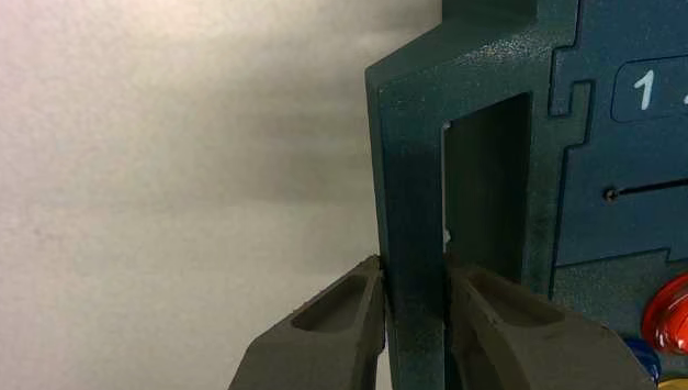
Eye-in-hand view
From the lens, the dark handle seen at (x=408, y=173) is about 11.5cm away.
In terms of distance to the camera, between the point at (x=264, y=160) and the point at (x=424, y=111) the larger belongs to the point at (x=264, y=160).
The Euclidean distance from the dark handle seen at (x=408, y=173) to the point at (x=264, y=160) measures 10.9cm.
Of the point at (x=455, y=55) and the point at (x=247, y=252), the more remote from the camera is the point at (x=247, y=252).
